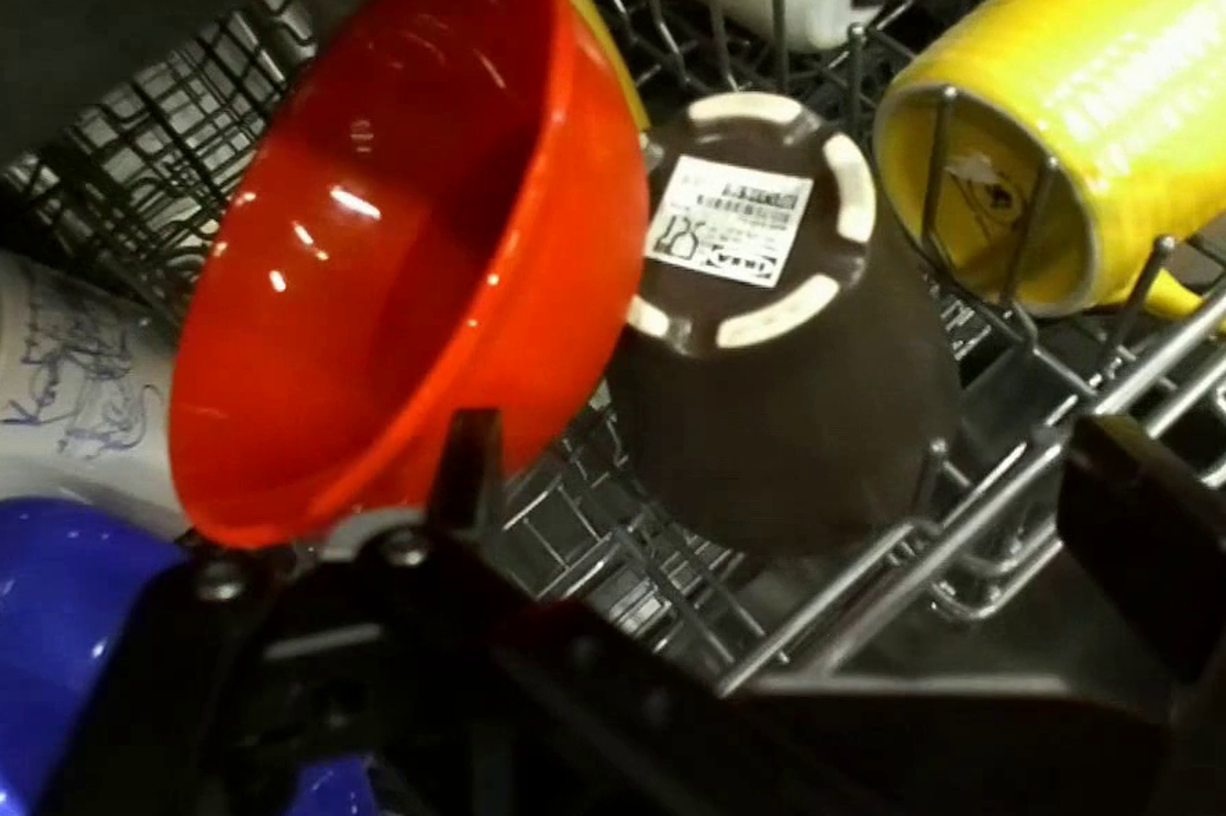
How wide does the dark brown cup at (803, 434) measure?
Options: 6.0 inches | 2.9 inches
2.9 inches
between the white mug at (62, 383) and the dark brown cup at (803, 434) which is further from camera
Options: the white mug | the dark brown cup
the white mug
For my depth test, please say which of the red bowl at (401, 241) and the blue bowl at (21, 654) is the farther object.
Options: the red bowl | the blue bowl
the red bowl
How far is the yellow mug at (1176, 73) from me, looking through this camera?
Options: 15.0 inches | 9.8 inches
9.8 inches
